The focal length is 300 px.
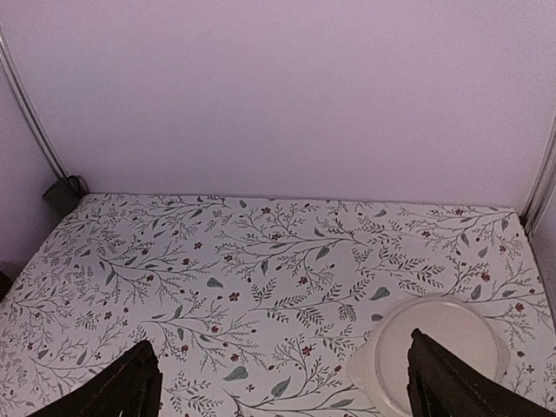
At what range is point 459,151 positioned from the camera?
0.428 m

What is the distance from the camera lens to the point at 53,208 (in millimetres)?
697

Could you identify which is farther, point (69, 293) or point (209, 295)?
point (69, 293)

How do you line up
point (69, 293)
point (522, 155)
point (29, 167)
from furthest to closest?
point (29, 167) > point (69, 293) > point (522, 155)

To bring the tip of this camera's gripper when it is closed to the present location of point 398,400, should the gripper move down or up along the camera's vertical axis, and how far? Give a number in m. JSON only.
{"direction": "down", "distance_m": 0.159}

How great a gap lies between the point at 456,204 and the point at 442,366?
0.513m

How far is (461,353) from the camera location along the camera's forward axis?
0.276 m

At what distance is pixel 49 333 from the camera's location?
0.412 metres

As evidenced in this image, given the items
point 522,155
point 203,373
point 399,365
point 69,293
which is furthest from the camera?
point 69,293

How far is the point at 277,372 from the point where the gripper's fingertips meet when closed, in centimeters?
28.8

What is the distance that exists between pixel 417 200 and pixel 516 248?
0.209 metres

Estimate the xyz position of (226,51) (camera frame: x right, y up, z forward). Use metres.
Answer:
(-0.084, 0.247, 0.424)

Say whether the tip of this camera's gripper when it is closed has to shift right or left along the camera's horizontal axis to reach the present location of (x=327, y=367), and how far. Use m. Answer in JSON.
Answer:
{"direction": "right", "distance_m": 0.059}

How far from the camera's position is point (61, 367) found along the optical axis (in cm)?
35.7

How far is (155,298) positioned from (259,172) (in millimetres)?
303

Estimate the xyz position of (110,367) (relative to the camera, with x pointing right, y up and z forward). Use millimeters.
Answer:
(-50, -48, 70)

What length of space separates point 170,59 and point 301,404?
558 mm

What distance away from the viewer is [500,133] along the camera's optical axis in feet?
1.252

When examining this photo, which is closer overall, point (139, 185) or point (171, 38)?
point (171, 38)

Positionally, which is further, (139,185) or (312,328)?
(139,185)

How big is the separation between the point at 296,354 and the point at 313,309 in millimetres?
70

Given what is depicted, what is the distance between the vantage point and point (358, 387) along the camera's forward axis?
0.301 meters

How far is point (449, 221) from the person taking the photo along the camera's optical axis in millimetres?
468

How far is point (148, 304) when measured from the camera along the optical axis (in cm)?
44.4

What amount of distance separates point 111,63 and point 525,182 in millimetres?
824

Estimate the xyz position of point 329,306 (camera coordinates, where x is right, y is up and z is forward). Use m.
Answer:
(0.071, -0.140, 0.397)

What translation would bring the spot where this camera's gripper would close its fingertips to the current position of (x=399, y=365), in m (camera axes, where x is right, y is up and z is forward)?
(0.136, -0.130, 0.195)
